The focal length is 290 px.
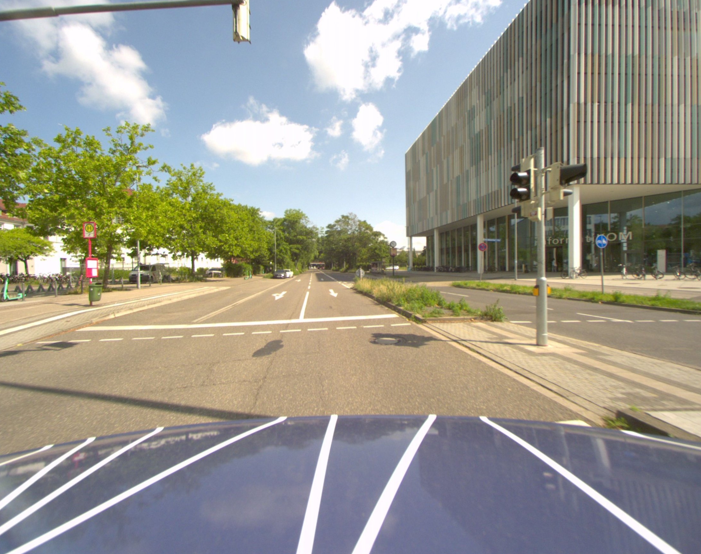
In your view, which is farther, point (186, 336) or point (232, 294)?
point (232, 294)

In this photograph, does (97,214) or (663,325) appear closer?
(663,325)

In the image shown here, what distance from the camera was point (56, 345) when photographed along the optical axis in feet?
22.2

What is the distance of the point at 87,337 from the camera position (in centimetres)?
758

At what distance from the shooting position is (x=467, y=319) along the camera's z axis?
835 cm

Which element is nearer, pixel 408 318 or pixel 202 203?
pixel 408 318

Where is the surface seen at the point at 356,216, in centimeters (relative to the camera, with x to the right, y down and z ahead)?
(118, -1598, 7604)

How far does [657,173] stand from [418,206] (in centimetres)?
3845

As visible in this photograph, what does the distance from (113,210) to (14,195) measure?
6.81 m

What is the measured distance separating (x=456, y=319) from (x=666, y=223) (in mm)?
36554

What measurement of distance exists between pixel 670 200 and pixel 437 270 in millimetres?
29375

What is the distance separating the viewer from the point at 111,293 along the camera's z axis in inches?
669

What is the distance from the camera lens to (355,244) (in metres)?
77.1

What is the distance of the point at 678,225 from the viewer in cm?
2981

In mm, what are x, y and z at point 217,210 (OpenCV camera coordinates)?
(-13512, -6697, 28492)

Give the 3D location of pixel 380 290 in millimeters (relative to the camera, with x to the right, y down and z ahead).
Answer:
(1376, 616, 13645)

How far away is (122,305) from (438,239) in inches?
1997

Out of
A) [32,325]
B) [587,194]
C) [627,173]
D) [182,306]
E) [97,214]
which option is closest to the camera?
[32,325]

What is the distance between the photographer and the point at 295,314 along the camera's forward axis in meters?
10.6

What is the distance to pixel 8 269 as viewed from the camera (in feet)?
115

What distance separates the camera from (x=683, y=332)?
7690 millimetres

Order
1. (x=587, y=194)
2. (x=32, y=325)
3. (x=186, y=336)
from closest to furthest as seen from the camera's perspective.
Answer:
(x=186, y=336) < (x=32, y=325) < (x=587, y=194)

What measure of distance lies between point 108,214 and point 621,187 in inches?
1552
